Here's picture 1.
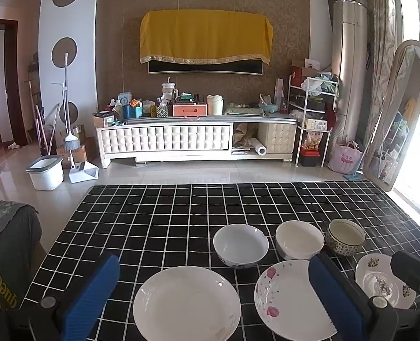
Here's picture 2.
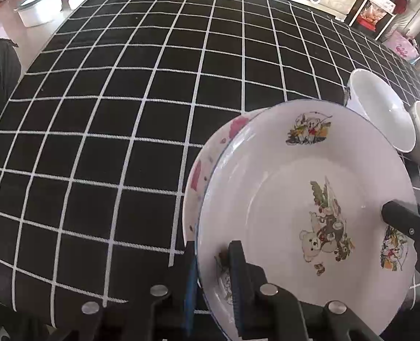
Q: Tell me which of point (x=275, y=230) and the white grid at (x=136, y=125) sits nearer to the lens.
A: point (x=275, y=230)
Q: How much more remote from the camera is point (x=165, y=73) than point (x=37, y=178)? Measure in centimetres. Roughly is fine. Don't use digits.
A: six centimetres
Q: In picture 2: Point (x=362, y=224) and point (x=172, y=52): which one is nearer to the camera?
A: point (x=362, y=224)
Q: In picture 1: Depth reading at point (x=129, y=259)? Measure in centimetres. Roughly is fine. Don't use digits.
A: forty-four centimetres
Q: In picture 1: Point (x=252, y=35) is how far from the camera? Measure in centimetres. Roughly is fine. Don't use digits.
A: one hundred seventy-one centimetres
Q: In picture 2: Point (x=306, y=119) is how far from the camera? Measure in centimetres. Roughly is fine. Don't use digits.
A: fourteen centimetres
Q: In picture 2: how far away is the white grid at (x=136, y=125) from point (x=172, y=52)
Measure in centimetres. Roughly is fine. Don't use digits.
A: twelve centimetres
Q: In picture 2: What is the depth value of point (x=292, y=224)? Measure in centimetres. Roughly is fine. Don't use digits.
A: fourteen centimetres
